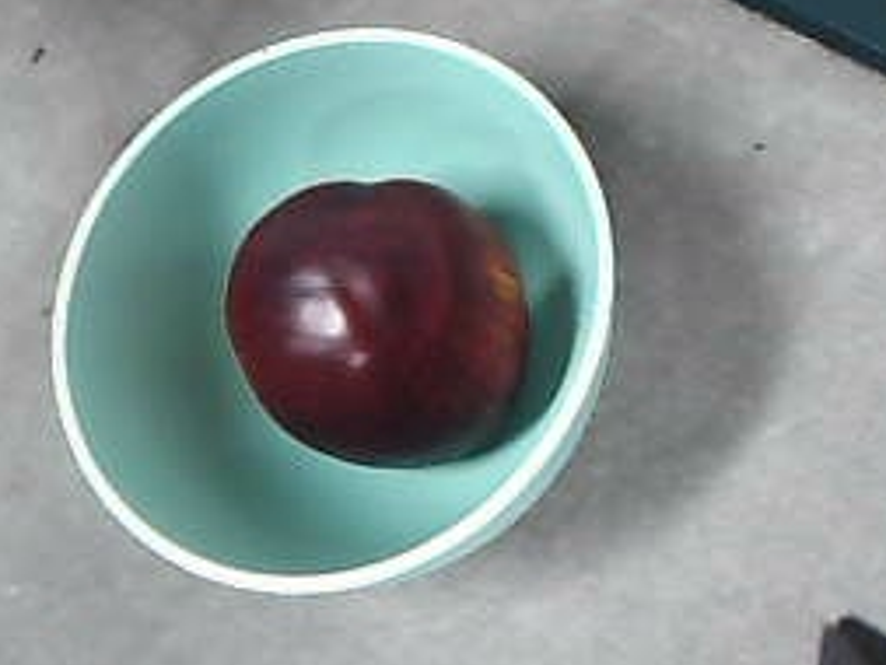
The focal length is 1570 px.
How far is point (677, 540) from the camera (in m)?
0.331
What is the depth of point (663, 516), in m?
0.334
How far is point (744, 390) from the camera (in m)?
0.337
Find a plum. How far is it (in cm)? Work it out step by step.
Location: (379, 320)
Endpoints: (229, 323), (530, 323)
Size in the image = 530 - 229 = 301 px
True size ≈ 6.3 cm
Distance from the camera = focal length · true size / size in the image = 1570 · 6.3 / 301 = 32.9 cm
